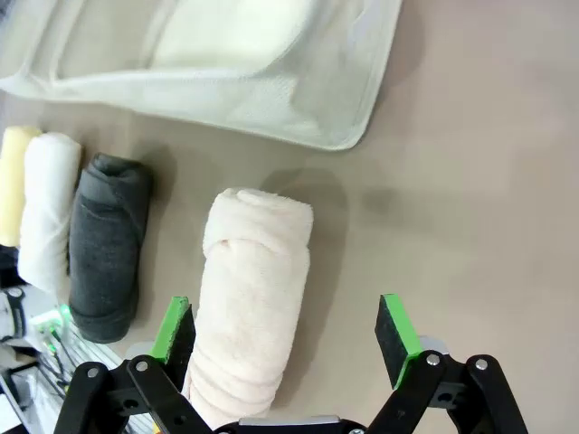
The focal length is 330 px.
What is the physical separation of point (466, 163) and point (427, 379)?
0.580 feet

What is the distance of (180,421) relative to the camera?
7.1 cm

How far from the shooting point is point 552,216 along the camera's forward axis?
0.185 metres

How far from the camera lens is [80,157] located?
38.2 cm

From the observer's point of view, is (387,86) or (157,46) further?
(157,46)

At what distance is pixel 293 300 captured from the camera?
225 millimetres

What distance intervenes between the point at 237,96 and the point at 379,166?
0.391ft

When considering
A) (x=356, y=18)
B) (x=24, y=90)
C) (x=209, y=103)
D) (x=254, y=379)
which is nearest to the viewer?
(x=356, y=18)

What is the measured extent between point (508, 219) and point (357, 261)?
0.391 ft

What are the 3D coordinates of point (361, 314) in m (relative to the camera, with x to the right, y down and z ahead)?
(0.056, 0.071, 0.246)

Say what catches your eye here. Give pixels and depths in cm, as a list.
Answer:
- pink towel (253,288): 20.7 cm

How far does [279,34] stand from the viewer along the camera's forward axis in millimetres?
269

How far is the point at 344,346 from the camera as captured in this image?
0.830ft

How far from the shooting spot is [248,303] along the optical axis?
0.208m

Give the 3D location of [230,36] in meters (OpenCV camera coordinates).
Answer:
(-0.060, -0.188, 0.290)

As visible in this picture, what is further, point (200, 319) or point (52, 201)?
point (52, 201)

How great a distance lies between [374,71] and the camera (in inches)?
8.82

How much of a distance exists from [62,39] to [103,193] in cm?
17.2
